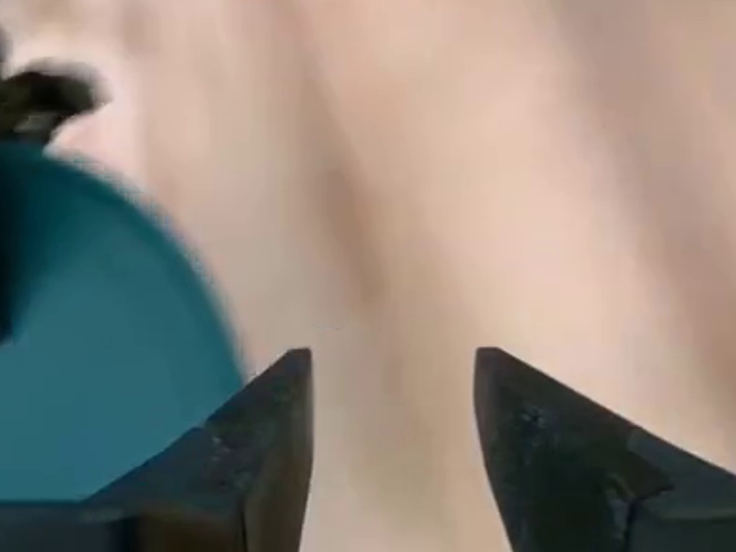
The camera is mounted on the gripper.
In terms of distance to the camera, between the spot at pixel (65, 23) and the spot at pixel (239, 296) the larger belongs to the spot at pixel (65, 23).
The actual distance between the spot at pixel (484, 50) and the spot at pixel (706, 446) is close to 182 mm.
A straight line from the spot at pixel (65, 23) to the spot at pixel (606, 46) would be 426 mm long.
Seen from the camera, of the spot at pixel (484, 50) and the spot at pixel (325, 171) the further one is the spot at pixel (325, 171).
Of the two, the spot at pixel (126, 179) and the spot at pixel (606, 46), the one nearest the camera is the spot at pixel (606, 46).
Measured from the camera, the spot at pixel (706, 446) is 218 mm away.
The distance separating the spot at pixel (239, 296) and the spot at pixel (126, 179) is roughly 141 mm.
